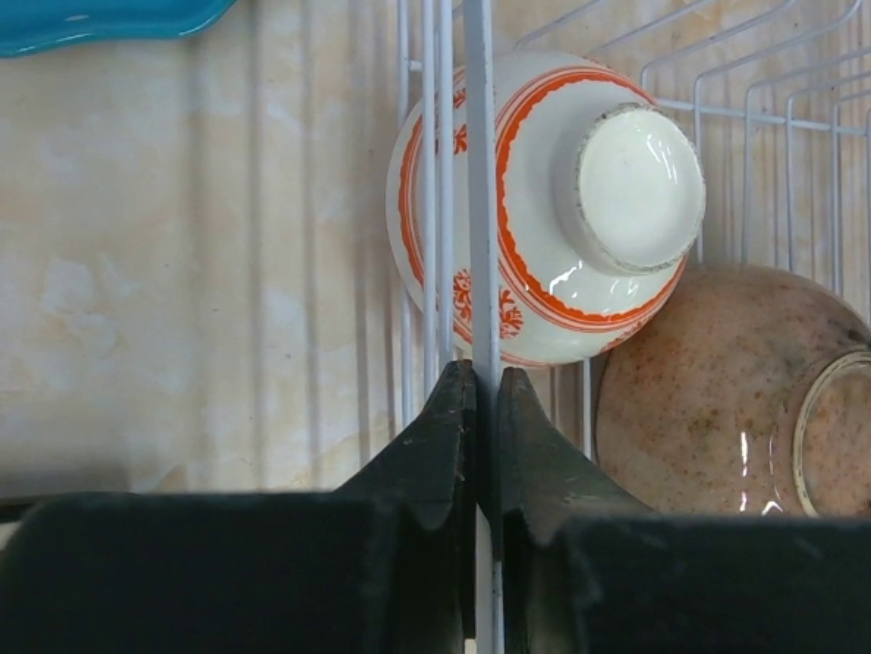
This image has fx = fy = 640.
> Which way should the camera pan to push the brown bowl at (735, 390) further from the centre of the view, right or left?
Left.
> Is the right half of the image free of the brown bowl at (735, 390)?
No.
